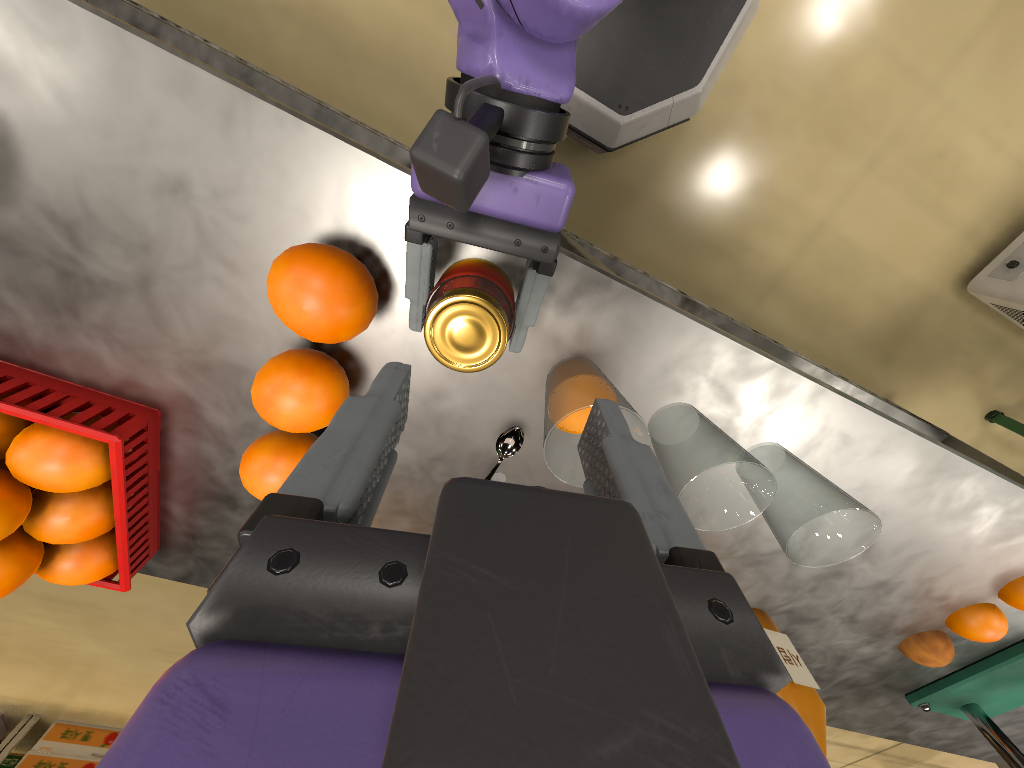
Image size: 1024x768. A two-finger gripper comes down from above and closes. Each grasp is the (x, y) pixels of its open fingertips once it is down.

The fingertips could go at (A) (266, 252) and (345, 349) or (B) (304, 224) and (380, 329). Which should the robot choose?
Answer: A

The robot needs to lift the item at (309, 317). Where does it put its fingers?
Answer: [[284, 239], [364, 339]]

